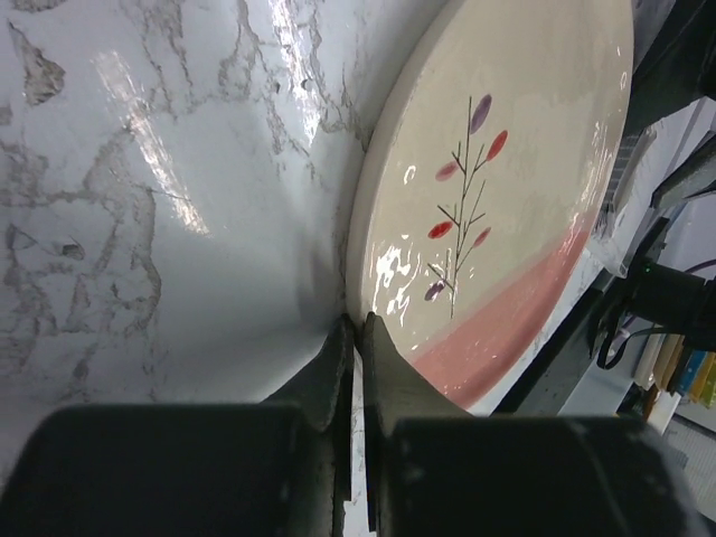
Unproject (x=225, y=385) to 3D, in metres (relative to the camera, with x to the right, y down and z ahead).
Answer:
(-0.040, 0.033, 0.125)

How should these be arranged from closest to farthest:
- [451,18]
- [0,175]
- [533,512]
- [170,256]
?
[533,512]
[0,175]
[170,256]
[451,18]

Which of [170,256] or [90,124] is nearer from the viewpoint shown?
[90,124]

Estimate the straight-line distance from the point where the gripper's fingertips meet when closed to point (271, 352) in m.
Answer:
0.03

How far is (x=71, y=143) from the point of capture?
7.9cm

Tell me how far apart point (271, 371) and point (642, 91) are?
0.819 feet

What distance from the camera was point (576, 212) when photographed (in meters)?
0.26

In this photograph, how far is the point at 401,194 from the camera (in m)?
0.14

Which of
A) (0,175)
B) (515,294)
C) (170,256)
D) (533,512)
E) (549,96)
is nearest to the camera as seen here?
(533,512)

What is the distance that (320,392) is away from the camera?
0.08 m

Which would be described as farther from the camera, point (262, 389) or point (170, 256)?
point (262, 389)

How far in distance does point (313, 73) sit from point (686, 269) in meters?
0.84

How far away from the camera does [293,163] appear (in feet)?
0.38

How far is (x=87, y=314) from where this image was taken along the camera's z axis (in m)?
0.09

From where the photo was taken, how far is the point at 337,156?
0.410ft

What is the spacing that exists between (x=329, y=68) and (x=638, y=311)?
476mm

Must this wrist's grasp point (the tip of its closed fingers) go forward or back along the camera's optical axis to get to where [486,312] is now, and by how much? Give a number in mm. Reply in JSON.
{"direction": "forward", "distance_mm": 74}

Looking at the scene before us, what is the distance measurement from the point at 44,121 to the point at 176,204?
0.03m

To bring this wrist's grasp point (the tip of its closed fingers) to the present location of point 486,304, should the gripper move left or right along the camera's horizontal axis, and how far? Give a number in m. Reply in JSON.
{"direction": "right", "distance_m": 0.063}

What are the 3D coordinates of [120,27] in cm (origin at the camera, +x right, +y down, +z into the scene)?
(-4.4, -4.4, 7.8)

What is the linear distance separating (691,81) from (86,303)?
317 mm

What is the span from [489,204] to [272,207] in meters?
0.10

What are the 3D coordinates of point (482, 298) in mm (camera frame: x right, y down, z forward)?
(57, 13, 213)

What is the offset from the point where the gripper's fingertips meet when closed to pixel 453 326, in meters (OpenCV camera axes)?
(0.043, 0.007, 0.052)

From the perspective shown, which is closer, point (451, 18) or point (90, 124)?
point (90, 124)

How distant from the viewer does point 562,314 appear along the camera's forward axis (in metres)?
0.36

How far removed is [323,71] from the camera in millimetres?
112
